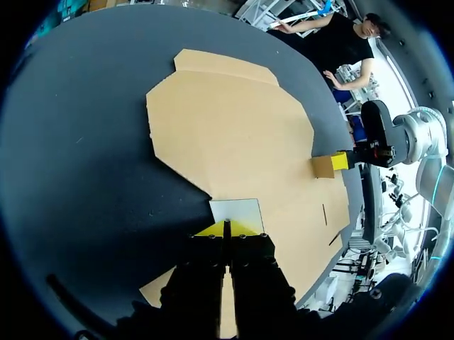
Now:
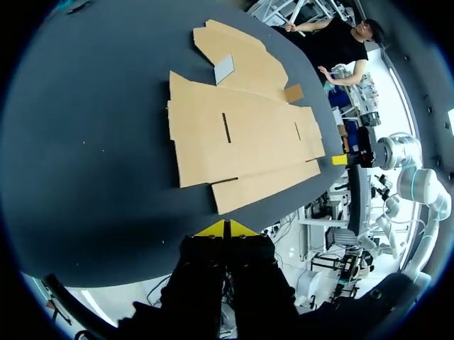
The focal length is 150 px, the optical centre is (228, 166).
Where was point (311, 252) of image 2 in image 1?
hidden
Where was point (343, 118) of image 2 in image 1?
[347, 114]
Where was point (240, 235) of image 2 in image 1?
on the gripper
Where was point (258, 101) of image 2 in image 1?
[282, 216]
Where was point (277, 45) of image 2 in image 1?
[289, 66]
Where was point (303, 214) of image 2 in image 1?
hidden
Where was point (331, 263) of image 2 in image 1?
[347, 268]
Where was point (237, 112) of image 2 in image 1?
hidden
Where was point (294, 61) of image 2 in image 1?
[310, 84]
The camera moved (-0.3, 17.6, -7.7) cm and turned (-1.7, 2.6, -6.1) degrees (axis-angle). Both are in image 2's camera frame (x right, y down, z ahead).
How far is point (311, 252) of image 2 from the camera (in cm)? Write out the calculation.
Same point in image 1: hidden, so can't triangulate
Depth ~ 150.0 cm
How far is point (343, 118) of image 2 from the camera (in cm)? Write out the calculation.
Same point in image 1: (347, 114)
Lens distortion: too large to triangulate
Depth ~ 306.0 cm
